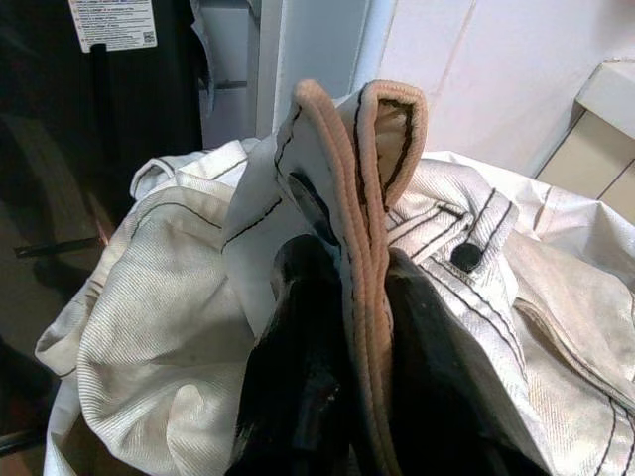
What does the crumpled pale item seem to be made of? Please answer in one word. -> Fabric
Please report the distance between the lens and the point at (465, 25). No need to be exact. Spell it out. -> two hundred forty millimetres
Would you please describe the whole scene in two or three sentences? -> Two black gripper fingers pinch a folded, tan-edged part of a pale garment, while the rest of it lies crumpled around them. A dark object with a white printed label stands at the upper left, and pale surfaces fill the background at the upper right.
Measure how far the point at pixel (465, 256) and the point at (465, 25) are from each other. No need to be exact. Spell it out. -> one hundred ninety-two millimetres
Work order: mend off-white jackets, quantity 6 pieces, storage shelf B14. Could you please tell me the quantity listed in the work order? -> The quantity listed is 6 pieces.
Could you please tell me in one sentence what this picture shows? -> A black gripper is holding the folded edge of an off-white garment with dark stitching.
